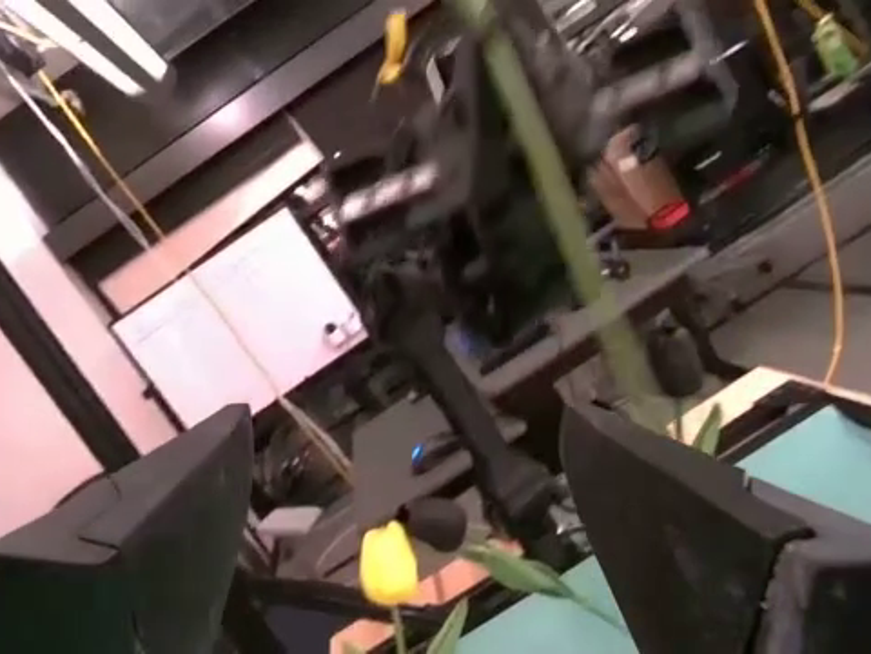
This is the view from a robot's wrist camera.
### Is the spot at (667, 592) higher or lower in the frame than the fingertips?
lower

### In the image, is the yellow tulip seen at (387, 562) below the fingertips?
yes

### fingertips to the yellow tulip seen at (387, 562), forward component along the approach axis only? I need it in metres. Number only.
0.198

